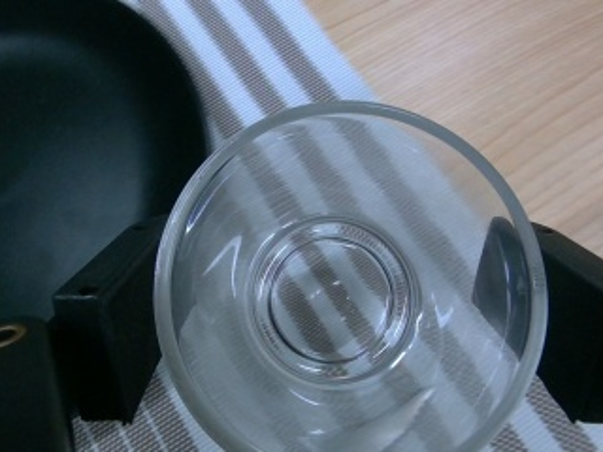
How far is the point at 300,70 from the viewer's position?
20.2 cm

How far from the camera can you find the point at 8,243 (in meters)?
0.18

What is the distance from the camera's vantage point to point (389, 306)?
158mm

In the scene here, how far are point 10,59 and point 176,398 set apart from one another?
0.18 m

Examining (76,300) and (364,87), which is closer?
(76,300)

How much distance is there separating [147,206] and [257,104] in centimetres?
7.1

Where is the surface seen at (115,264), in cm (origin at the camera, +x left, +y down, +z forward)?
(3.5, 0.7, 7.6)

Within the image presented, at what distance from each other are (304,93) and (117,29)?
0.308 ft

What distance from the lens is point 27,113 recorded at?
0.644 feet

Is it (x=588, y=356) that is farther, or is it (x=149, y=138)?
(x=149, y=138)

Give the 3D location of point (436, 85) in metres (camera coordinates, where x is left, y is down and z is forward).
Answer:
(-0.065, -0.067, 0.196)

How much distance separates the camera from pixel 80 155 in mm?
191

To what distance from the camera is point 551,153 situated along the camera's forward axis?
18.5cm

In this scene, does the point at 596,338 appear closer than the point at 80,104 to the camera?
Yes

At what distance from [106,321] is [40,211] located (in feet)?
0.49

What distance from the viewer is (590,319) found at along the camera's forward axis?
0.07 m

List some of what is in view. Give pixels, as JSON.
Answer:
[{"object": "carried glass", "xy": [351, 283]}]

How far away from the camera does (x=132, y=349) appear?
0.245ft
